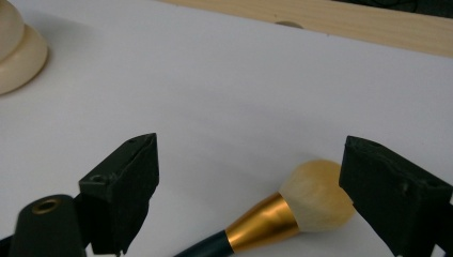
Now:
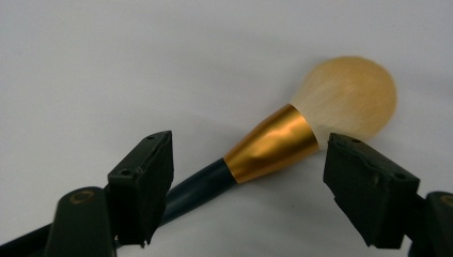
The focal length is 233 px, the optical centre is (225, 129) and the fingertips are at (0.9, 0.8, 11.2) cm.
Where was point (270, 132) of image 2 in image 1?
[262, 213]
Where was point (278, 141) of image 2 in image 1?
[267, 221]
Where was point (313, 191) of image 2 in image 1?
out of view
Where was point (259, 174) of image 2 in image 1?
[252, 247]
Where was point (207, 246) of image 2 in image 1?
out of view
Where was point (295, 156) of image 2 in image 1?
[281, 235]
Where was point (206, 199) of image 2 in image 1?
out of view
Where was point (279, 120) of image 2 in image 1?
[269, 204]
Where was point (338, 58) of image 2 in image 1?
[315, 160]
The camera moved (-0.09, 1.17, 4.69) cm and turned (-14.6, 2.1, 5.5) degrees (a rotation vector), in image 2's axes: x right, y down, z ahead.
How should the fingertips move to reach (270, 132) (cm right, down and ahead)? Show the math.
Same point in image 1: (262, 213)
Lens distortion: small
Corrected for the turn = (262, 213) rotated by (14.6, -2.1, -5.5) degrees = (256, 147)
Parallax in y = 147 - 132 = 15 px
Pixels from centre = 147 - 129 = 18 px
Depth = (focal length * move down - pixels from centre * move ahead) / parallax = (233 * 1.17 - 18 * 4.69) / 15 = (272.61 - 84.42) / 15 = 188.19 / 15 = 12.5 cm
Right of the camera = (x - centre x) * depth / focal length = (270 - 225) * 12.5 / 233 = 2.4 cm
Down from the camera = (y - centre y) * depth / focal length = (132 - 129) * 12.5 / 233 = 0.2 cm
Offset = (right, down, depth) - fingertips = (2.4, 0.2, 12.5) - (0.9, 0.8, 11.2) = (1.5, -0.6, 1.3) cm
If I closed now, would that point be between the fingertips? no
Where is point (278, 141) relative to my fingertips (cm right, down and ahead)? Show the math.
Same point in image 1: (267, 221)
Lens distortion: small
Corrected for the turn = (267, 221) rotated by (14.6, -2.1, -5.5) degrees = (261, 153)
Parallax in x = 261 - 278 = -17 px
Pixels from centre = 261 - 225 = 36 px
Depth = (focal length * move right - pixels from centre * move ahead) / parallax = (233 * (-0.09) - 36 * 4.69) / (-17) = (-20.97 - 168.84) / (-17) = -189.81 / (-17) = 11.2 cm
Right of the camera = (x - centre x) * depth / focal length = (278 - 225) * 11.2 / 233 = 2.5 cm
Down from the camera = (y - centre y) * depth / focal length = (141 - 129) * 11.2 / 233 = 0.6 cm
Offset = (right, down, depth) - fingertips = (2.5, 0.6, 11.2) - (0.9, 0.8, 11.2) = (1.6, -0.2, 0.0) cm
If I closed now, would that point be between the fingertips? yes
